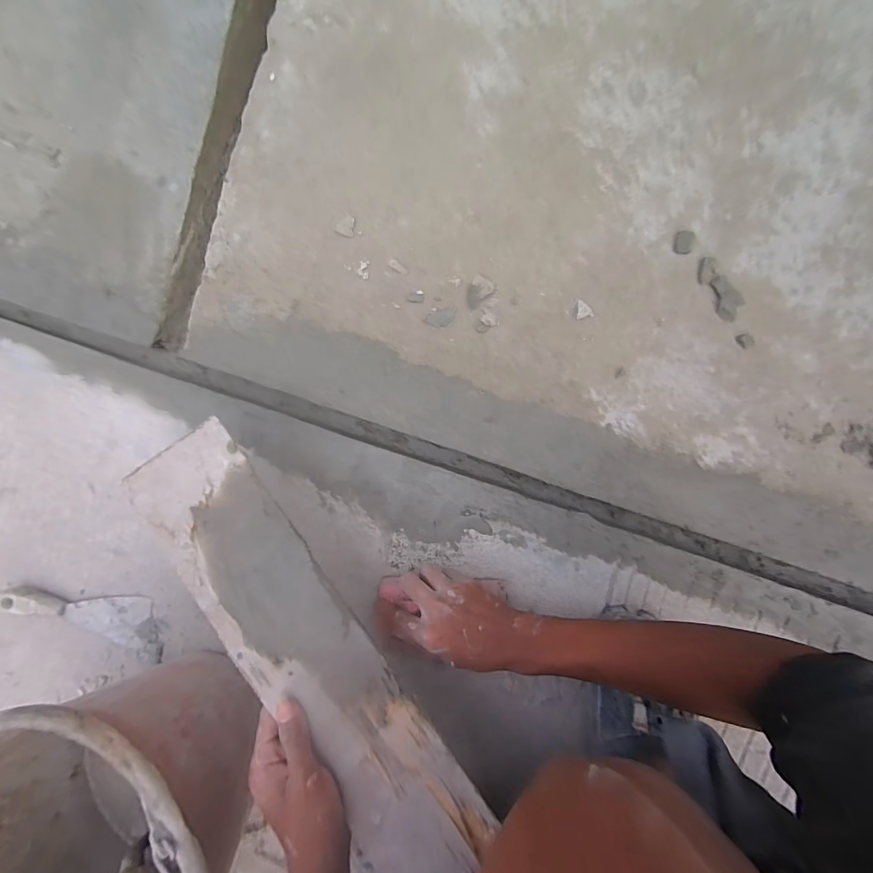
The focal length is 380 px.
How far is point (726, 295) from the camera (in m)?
0.405
